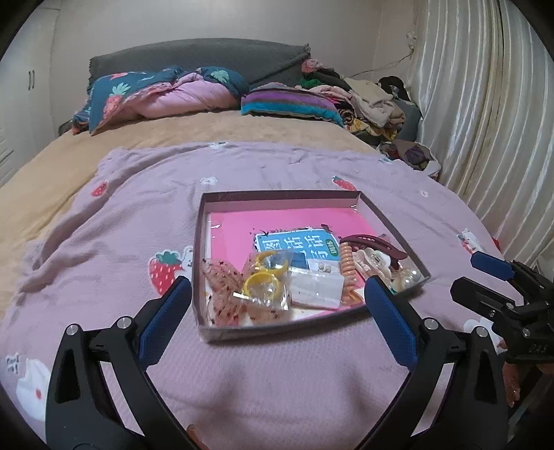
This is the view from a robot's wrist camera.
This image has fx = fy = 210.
Subtracting the depth of point column 211, row 363 from that of point column 345, row 310 gives 1.2 inches.
The z-distance from the camera to point column 196, row 63 is 54.6 inches.
The camera is separated from point column 205, row 228 by 12.3 inches.
Comparing point column 351, row 50 with point column 125, row 73, the object at greater depth is point column 351, row 50.
The distance from the camera to point column 340, row 50 is 65.5 inches.
A string stretched from point column 345, row 310 to point column 340, row 50 would measure 98.1 inches.
Point column 351, row 50 lies at a distance from point column 125, row 73 of about 85.3 inches.
